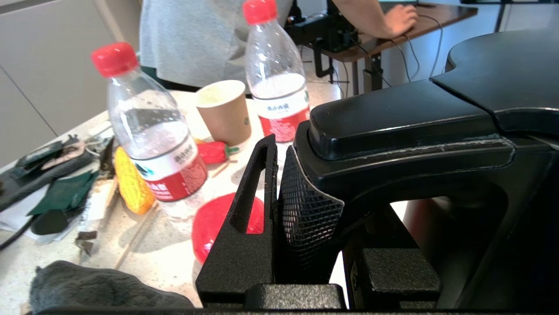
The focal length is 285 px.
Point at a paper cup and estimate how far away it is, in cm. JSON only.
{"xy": [223, 112], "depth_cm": 40.0}
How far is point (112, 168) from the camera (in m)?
0.437
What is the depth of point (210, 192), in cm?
32.9
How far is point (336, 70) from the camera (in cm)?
102.3
